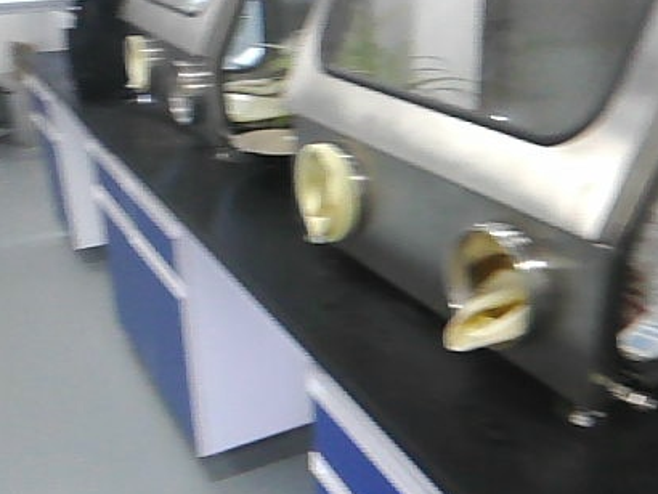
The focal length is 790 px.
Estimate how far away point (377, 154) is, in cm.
106.3
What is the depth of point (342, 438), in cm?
105.7
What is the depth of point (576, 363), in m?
0.862
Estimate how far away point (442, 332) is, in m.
0.969
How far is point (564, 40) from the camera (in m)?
0.846
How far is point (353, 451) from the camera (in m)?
1.038
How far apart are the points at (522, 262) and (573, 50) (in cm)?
23.2
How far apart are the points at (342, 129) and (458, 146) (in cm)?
24.6
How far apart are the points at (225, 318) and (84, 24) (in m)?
1.131
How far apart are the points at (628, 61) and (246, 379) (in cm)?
135.7
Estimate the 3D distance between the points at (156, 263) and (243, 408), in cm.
43.6
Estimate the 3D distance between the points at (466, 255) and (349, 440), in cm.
34.6
